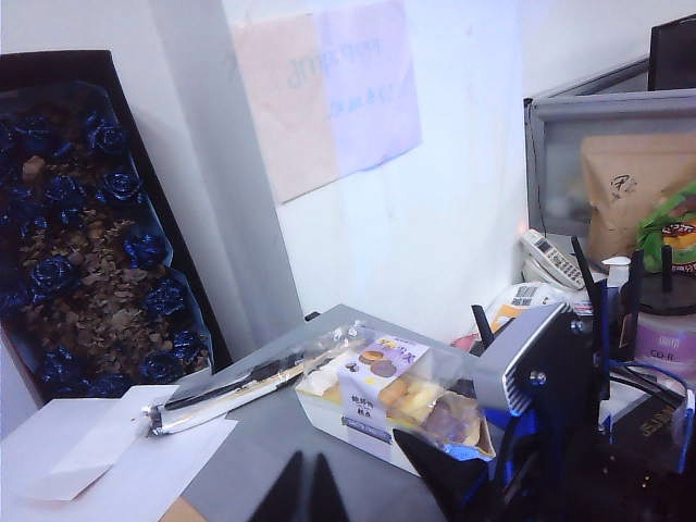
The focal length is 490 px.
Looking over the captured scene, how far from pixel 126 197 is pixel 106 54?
15.9 centimetres

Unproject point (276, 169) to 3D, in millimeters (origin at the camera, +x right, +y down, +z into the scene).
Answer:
(-102, -117, 623)

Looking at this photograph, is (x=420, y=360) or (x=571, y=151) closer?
(x=420, y=360)

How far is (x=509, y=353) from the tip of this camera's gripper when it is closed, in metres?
0.158

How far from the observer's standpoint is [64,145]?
0.575 m

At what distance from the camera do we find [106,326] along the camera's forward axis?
58.7cm

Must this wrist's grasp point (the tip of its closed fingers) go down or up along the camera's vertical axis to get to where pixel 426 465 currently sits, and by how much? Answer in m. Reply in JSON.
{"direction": "down", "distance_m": 0.081}

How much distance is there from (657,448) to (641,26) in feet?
4.812

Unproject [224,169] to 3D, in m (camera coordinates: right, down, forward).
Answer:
(-0.186, -0.131, 0.695)

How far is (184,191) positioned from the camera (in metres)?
0.745

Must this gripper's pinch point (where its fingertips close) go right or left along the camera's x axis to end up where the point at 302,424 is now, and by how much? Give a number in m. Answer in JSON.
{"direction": "left", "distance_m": 0.035}

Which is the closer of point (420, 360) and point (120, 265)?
point (420, 360)

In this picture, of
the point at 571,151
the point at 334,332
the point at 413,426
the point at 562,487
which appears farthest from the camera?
the point at 571,151

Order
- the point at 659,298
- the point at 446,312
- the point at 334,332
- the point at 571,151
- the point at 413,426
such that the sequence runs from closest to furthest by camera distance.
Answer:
the point at 413,426, the point at 334,332, the point at 659,298, the point at 446,312, the point at 571,151

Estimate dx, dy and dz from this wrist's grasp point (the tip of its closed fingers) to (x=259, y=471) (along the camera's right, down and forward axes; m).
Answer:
(-0.063, 0.116, 0.269)

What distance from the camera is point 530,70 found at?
120.2 centimetres

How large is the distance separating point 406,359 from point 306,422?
0.365ft

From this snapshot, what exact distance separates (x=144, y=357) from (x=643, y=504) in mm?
533

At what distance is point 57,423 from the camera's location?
1.508 ft

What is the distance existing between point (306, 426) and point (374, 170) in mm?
435

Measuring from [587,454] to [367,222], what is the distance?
1.707ft

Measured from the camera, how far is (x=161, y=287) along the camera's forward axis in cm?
62.0

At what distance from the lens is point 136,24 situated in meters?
0.665

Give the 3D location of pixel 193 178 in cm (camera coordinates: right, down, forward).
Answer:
(-24.9, -12.6, 75.0)

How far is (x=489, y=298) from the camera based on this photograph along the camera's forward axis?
1.021 meters

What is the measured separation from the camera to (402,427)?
0.317 metres
